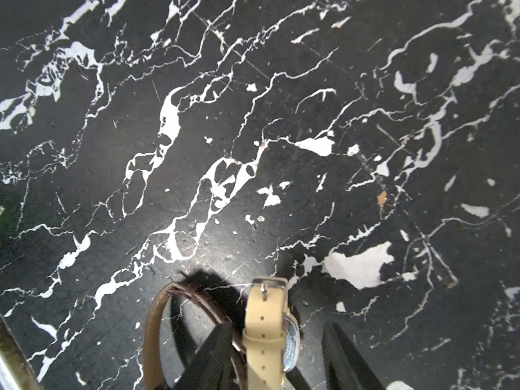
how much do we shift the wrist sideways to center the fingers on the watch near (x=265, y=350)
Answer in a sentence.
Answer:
Compared with the fingertips, the watch near (x=265, y=350) sits off to the side by 6 millimeters to the left.
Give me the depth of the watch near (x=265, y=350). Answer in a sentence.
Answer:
The estimated depth of the watch near (x=265, y=350) from the camera is 91 millimeters.
